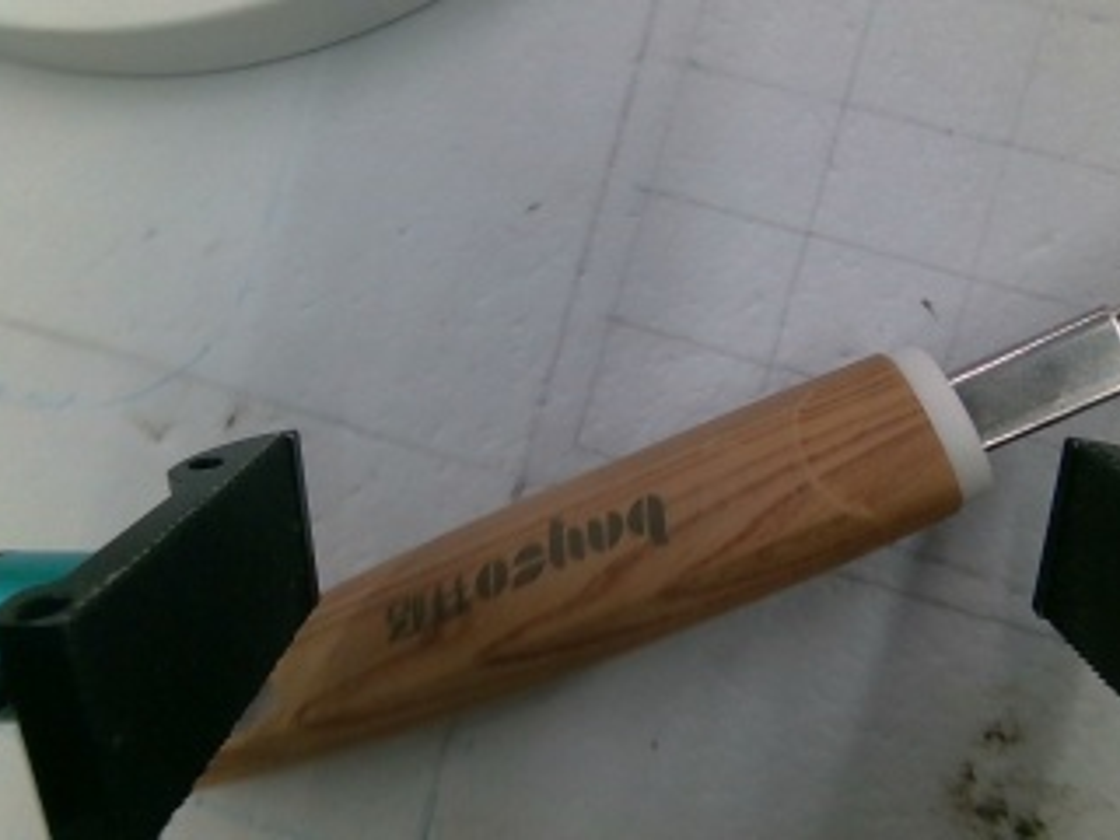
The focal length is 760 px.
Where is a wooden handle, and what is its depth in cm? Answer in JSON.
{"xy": [792, 484], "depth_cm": 8.9}
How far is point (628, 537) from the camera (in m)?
0.093
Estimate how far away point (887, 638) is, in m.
0.110
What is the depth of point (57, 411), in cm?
12.5
